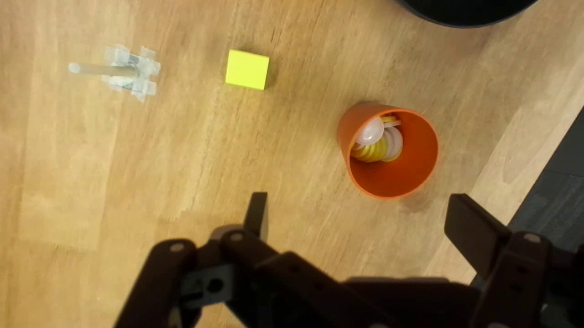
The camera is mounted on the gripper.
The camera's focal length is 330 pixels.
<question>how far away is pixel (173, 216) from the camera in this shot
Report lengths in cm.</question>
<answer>36.4 centimeters</answer>
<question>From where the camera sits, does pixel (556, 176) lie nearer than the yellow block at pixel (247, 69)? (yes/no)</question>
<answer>no</answer>
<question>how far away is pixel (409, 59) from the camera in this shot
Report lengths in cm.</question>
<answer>32.6 centimeters</answer>
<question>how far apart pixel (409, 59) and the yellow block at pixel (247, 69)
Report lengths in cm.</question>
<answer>15.8 centimeters</answer>
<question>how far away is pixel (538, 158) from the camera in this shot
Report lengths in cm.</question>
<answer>38.1 centimeters</answer>
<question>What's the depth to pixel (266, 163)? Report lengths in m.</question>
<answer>0.352 meters</answer>
